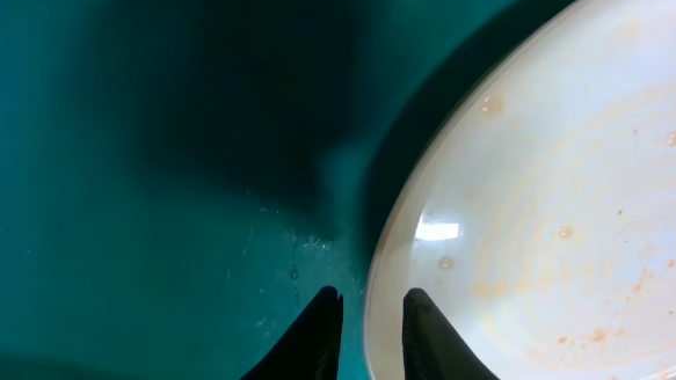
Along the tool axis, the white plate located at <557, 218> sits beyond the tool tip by 0.020m.
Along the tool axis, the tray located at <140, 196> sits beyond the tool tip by 0.012m.
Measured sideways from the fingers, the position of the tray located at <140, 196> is 0.058m to the left.
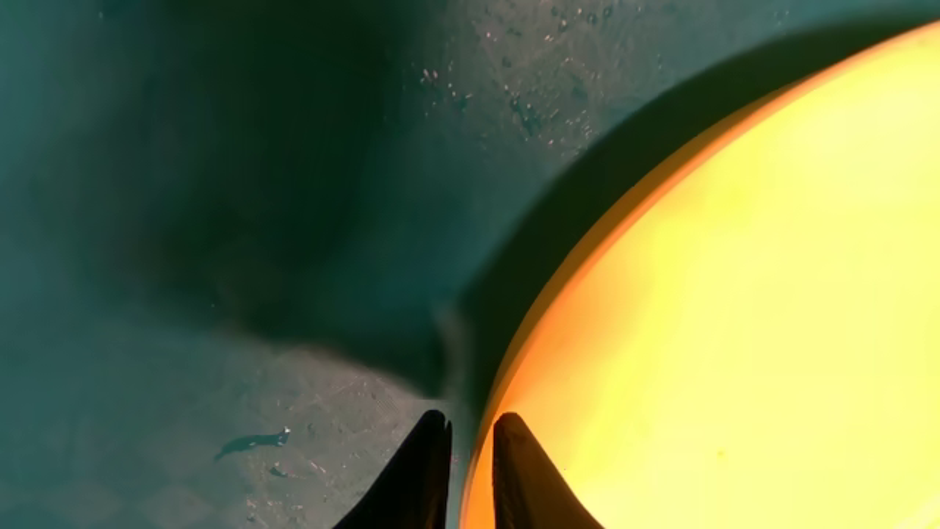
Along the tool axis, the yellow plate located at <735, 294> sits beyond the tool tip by 0.019m.
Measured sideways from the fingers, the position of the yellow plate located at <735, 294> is 0.058m to the right.
